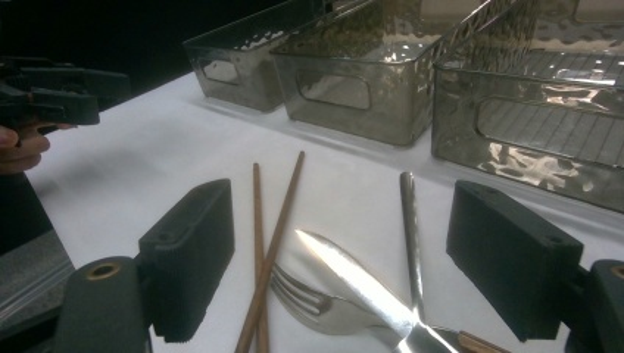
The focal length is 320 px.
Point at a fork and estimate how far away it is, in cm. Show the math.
Location: (330, 314)
Edges: (314, 328), (330, 296)
Apparent span = sqrt((330 - 314)**2 + (328 - 296)**2) = 36 px
Physical span ~ 1.9 cm
Distance from the camera = focal length * physical span / apparent span = 320 * 1.9 / 36 = 16.9 cm
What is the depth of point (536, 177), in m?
0.21
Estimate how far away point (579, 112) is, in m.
0.17
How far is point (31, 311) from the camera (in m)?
1.04
